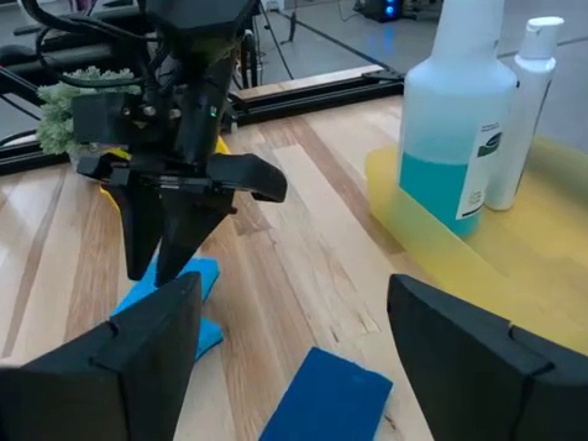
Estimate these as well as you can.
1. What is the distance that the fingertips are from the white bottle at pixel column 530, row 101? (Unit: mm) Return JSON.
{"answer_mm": 369}
